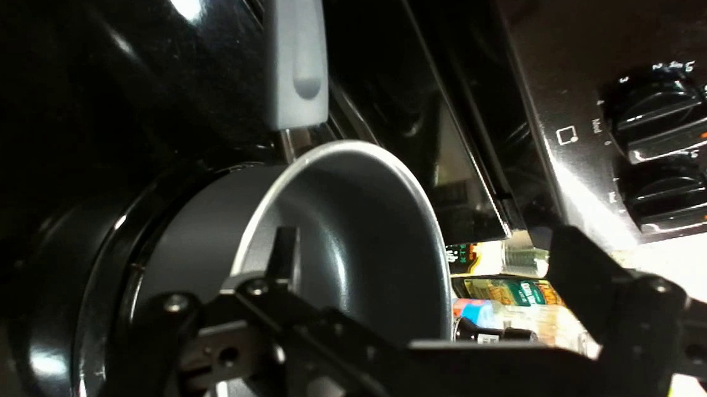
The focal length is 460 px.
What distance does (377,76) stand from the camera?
353 millimetres

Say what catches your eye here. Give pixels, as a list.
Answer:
- dark grey saucepan [370, 224]

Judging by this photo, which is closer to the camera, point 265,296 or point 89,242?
point 265,296

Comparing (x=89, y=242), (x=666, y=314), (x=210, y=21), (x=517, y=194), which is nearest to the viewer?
(x=666, y=314)

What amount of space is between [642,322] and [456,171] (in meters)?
0.32

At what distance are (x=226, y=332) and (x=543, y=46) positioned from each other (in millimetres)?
251

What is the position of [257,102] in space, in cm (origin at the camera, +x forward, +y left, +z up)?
(31.5, 6.6, 6.6)

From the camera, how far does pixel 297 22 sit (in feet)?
0.70

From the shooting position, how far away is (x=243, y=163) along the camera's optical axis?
29.5cm

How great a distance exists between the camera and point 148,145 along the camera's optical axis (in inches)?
9.71

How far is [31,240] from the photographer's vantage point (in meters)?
0.20

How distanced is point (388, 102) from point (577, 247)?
24.6cm

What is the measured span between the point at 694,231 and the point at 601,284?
0.26m

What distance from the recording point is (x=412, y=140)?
39.5 cm

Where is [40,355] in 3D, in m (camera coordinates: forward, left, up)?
(0.199, 0.138, -0.069)

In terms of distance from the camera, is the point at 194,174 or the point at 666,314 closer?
the point at 666,314

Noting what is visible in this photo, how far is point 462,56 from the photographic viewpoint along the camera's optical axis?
12.27 inches

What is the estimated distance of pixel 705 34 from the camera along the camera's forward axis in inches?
10.16
